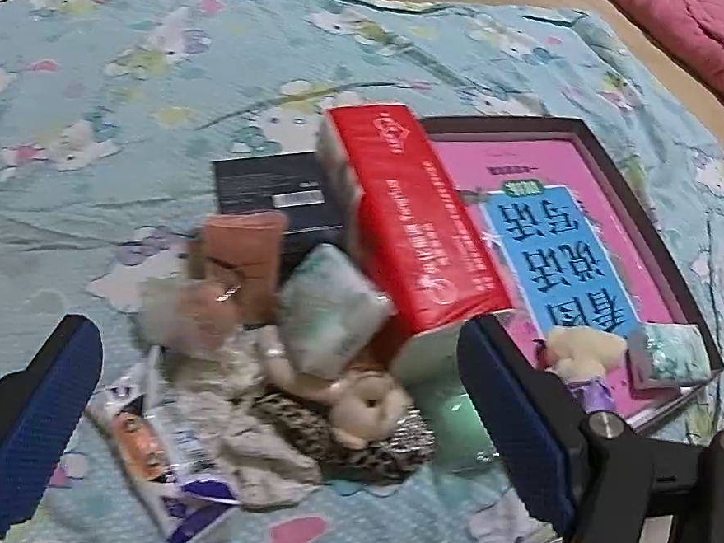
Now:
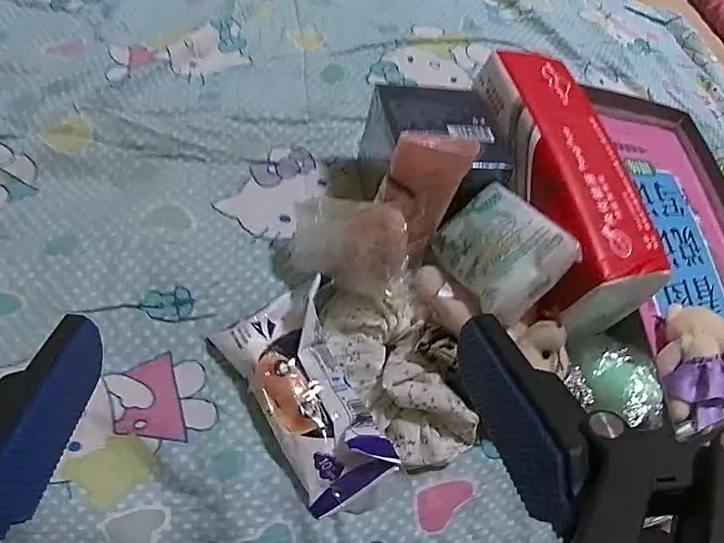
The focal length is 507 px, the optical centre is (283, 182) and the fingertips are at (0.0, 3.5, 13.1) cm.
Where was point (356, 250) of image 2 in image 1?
[182, 323]
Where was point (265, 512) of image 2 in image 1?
out of view
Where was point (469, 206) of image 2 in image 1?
[298, 268]
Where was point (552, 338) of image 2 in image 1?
[372, 388]
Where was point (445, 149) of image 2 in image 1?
[250, 226]
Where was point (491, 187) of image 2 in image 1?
[318, 248]
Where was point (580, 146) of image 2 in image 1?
[407, 196]
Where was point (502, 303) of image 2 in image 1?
[313, 362]
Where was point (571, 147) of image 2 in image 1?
[395, 200]
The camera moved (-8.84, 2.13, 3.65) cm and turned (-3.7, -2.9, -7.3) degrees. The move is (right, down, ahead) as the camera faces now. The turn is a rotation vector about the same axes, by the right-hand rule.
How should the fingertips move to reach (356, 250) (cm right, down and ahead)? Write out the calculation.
Same point in image 1: (182, 323)
Lens distortion: small
Without the rotation = (182, 323) rotated by (3.7, 2.9, 7.3) degrees = (195, 275)
Shift in x = 195 − 356 = -161 px
Pixels from centre = 195 − 283 = -88 px
Depth = (focal length × move right − pixels from centre × move ahead) ÷ shift = (507 × (-8.84) − (-88) × 3.65) ÷ (-161) = (-4481.88 − (-321.2)) ÷ (-161) = -4160.68 ÷ (-161) = 25.8 cm
Right of the camera = (x − centre x) × depth ÷ focal length = (356 − 283) × 25.8 ÷ 507 = 3.7 cm
Down from the camera = (y − centre y) × depth ÷ focal length = (250 − 182) × 25.8 ÷ 507 = 3.5 cm
From the fingertips = (right, down, depth) − fingertips = (3.7, 3.5, 25.8) − (0.0, 3.5, 13.1) = (3.7, 0.0, 12.7) cm
Would closing now pinch that exact spot? no
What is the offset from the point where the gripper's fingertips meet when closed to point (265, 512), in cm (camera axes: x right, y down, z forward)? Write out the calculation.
Same point in image 1: out of view, so can't triangulate
Depth ≈ 20.2 cm
Right of the camera ≈ -0.8 cm
Down from the camera ≈ 15.5 cm
From the fingertips = (right, down, depth) − fingertips = (-0.8, 15.5, 20.2) − (0.0, 3.5, 13.1) = (-0.8, 12.0, 7.1) cm
Would closing now pinch that exact spot? no
